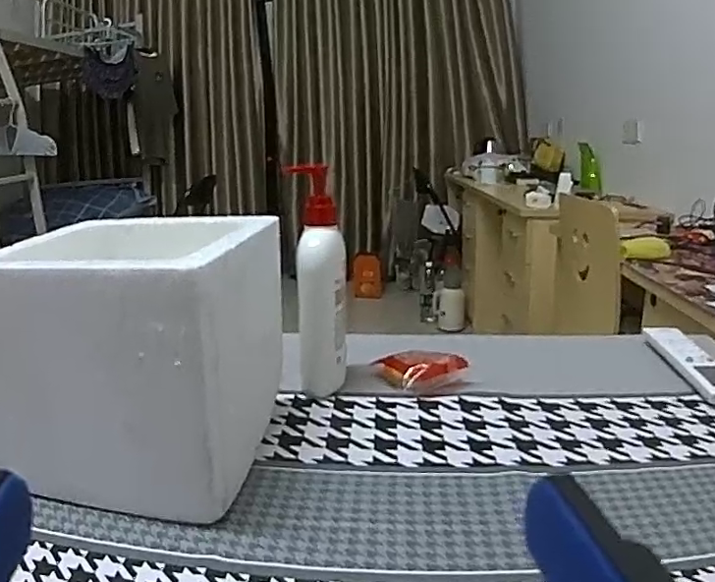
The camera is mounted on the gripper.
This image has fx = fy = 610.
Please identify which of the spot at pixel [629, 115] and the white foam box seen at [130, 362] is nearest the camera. the white foam box seen at [130, 362]
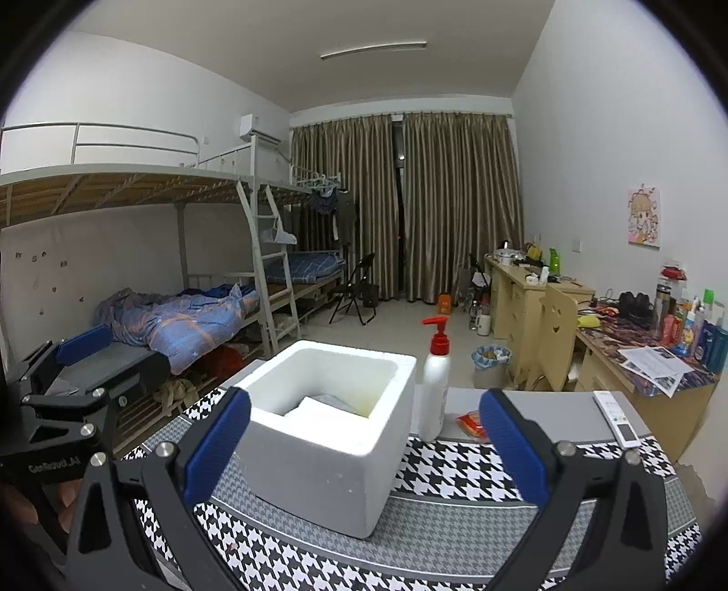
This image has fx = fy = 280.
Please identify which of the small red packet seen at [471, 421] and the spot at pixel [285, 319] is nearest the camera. the small red packet seen at [471, 421]
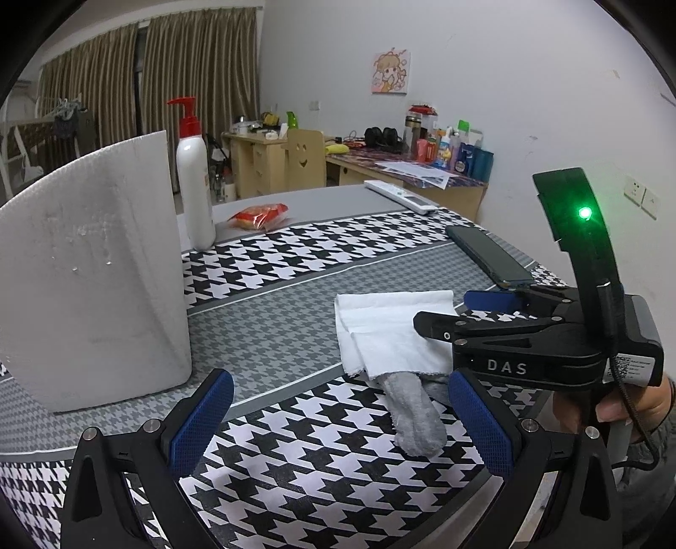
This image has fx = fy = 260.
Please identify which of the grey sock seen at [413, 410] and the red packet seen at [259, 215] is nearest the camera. the grey sock
